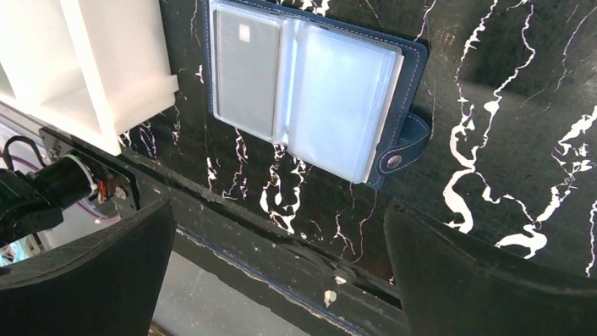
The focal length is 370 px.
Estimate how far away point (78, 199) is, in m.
0.488
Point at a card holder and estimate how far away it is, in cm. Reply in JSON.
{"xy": [305, 74], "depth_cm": 23.4}
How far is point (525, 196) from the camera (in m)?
0.212
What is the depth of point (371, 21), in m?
0.209
